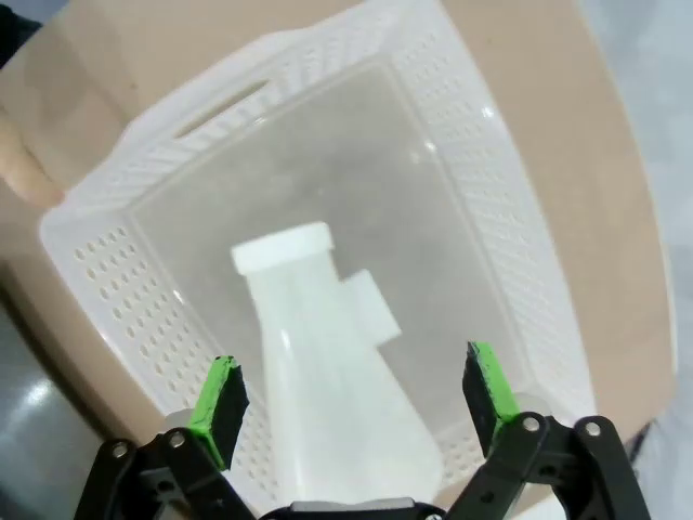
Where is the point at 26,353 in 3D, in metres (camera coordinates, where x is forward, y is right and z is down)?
(0.231, -0.255, 0.066)

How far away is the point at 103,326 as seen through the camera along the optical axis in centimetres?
16.2

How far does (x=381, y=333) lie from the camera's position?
0.258 m

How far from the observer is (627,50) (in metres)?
0.225

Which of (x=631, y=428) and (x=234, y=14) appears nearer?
(x=234, y=14)

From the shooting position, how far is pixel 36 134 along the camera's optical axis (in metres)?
0.195

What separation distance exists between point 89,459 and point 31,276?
6.56 inches

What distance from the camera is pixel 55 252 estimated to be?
0.493 ft

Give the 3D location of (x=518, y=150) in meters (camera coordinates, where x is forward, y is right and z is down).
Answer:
(0.238, 0.114, -0.081)

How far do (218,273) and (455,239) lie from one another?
153 millimetres

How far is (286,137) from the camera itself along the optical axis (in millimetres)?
220

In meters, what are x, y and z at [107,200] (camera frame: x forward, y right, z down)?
(0.176, -0.125, -0.036)

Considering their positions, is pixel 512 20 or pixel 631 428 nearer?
pixel 512 20

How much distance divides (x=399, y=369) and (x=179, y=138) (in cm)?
20.2

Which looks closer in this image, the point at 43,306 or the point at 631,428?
the point at 43,306

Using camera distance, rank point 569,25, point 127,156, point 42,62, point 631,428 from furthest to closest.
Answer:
point 631,428, point 569,25, point 42,62, point 127,156

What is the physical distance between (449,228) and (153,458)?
0.211 meters

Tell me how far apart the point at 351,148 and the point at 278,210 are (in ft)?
0.187

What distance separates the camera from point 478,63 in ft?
0.722

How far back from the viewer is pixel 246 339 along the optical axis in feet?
0.819

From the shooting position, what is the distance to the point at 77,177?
20.9 centimetres

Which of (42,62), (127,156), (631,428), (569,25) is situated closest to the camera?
(127,156)

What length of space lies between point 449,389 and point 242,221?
0.620 feet
